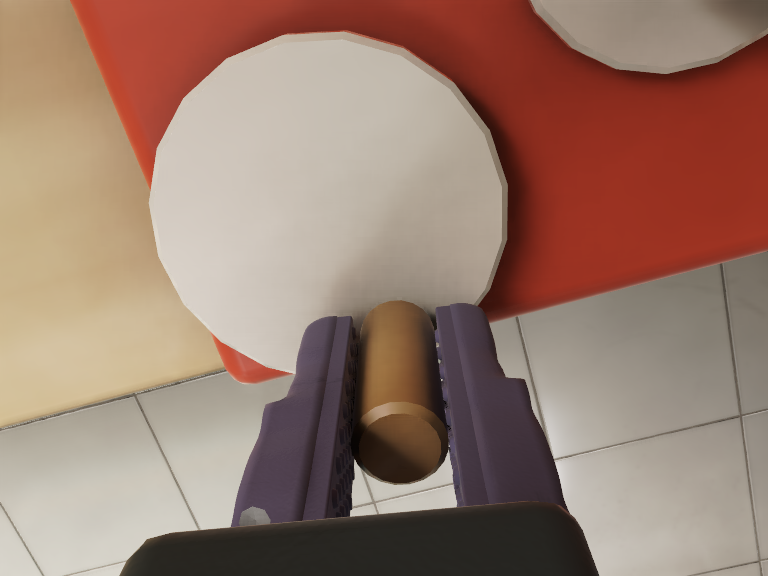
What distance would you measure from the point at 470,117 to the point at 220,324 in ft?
0.25

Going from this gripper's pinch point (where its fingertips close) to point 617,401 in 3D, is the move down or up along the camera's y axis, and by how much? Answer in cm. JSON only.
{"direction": "down", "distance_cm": 16.5}

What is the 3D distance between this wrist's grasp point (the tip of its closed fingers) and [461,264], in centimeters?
2.4

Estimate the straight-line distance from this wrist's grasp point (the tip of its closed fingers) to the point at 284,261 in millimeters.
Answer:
33

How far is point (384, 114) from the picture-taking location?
6.18 inches

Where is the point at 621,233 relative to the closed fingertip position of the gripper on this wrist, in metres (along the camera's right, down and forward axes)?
(0.057, -0.027, 0.013)

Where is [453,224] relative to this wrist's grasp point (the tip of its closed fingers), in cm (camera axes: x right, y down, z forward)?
(1.3, -2.8, -0.2)

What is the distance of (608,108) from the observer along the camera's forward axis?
0.557 ft

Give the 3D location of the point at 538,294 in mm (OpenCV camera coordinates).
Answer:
(40, 2, 188)

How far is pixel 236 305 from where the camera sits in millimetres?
174

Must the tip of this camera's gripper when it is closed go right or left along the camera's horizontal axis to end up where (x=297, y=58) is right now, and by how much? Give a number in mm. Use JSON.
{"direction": "left", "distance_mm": 22}

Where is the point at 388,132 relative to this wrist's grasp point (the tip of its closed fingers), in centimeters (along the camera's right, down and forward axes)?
(-0.2, -4.7, -1.0)

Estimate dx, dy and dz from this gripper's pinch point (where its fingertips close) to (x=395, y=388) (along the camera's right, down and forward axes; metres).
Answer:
(-0.001, 0.006, -0.036)

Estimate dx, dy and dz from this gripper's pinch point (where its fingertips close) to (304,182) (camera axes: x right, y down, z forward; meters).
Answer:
(-0.021, -0.037, -0.005)

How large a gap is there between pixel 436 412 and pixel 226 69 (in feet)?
0.28

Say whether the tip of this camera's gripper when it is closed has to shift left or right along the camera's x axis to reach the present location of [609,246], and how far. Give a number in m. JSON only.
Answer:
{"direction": "right", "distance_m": 0.054}

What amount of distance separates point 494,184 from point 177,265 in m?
0.08

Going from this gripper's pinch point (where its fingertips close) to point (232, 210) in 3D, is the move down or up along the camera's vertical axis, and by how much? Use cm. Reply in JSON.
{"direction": "up", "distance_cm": 3.1}

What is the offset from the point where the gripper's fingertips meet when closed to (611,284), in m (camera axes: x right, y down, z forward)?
(0.056, -0.014, 0.019)

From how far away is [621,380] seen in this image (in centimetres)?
111.3
